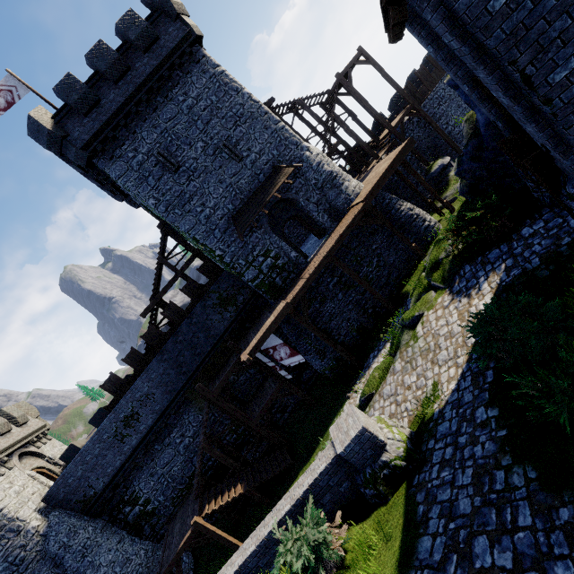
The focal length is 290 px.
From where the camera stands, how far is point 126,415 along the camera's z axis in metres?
18.4

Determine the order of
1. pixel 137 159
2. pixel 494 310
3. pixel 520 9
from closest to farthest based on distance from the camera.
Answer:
pixel 520 9
pixel 494 310
pixel 137 159

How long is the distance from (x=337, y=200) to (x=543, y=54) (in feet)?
49.8

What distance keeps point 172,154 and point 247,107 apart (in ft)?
18.9

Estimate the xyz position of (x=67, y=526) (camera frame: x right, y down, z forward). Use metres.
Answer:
(-12.34, 13.46, 16.16)

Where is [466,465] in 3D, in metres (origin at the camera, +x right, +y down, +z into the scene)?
(3.60, 3.58, 5.74)

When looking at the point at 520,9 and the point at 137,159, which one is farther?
the point at 137,159

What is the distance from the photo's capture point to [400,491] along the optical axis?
688cm

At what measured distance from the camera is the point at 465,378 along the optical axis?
799 cm

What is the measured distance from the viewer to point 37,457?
20.9m

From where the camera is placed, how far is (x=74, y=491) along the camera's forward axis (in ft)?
57.5

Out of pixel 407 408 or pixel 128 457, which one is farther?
pixel 128 457

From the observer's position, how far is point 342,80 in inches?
874

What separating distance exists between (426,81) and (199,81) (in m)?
19.6

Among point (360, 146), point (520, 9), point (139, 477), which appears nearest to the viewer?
point (520, 9)

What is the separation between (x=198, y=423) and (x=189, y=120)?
786 inches

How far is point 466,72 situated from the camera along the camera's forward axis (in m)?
8.10

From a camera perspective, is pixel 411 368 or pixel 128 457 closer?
pixel 411 368

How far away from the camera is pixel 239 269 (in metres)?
18.6

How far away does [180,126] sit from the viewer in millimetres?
17734

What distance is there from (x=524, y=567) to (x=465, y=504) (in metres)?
1.38

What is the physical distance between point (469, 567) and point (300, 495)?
4333mm

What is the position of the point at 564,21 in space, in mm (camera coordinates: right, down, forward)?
(4133, -3946, 4273)
